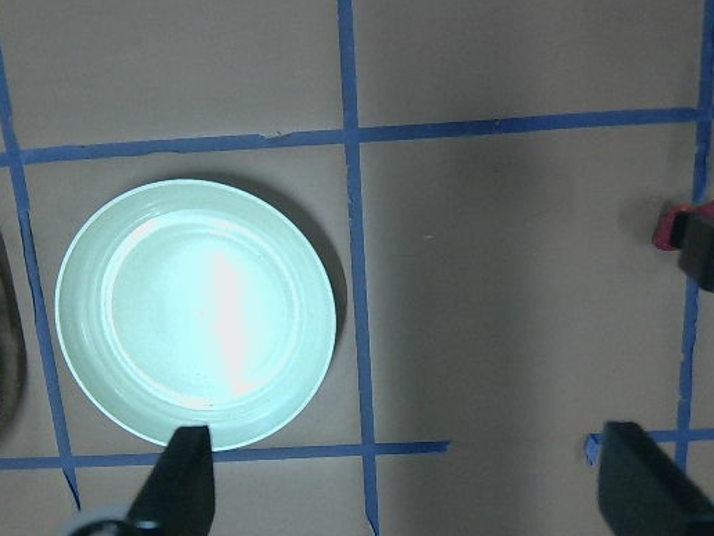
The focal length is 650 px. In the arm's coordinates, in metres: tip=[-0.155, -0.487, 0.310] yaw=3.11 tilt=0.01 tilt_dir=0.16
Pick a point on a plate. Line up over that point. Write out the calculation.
Plate: at (195, 304)
Where the gripper would land: (388, 249)
Error right in the picture ~ -0.139 m
Error up in the picture ~ -0.038 m
Picture right, in the arm's axes = (cos(yaw), sin(yaw)) = (cos(3.11), sin(3.11)) = (-1.000, 0.032)
Picture up, in the arm's axes = (-sin(yaw), cos(yaw)) = (-0.032, -1.000)
Move = error right * picture right + error up * picture up = -0.139 * (-1.000, 0.032) + (-0.038) * (-0.032, -1.000) = (0.140, 0.034) m
Goal = tip + move = (-0.155, -0.487) + (0.140, 0.034) = (-0.015, -0.453) m
Distance to move = sqrt(0.140**2 + 0.034**2) = 0.144 m
Lined up to begin with (within 0.02 m)? 0.144 >= 0.02, so no
